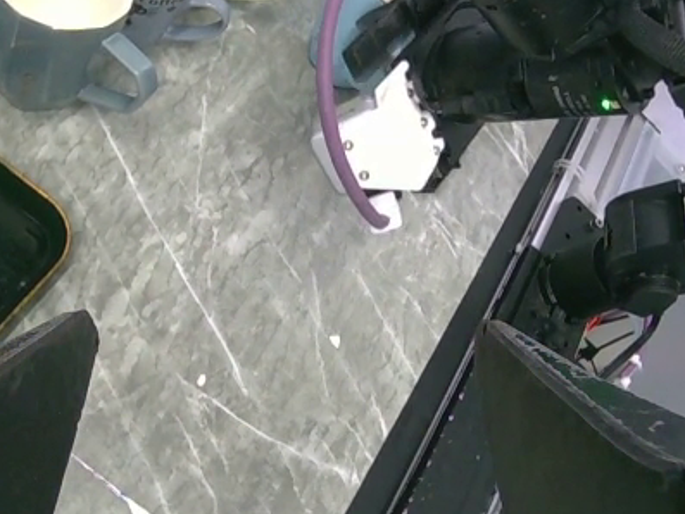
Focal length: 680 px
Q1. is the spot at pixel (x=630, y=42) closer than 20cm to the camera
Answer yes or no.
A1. No

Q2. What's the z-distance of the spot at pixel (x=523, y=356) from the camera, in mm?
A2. 119mm

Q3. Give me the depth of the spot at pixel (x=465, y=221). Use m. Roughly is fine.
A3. 0.60m

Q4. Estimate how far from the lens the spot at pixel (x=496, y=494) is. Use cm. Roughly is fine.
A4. 52cm

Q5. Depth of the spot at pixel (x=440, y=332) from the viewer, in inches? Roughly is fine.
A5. 22in

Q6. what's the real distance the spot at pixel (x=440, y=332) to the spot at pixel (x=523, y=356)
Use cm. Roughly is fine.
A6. 44cm

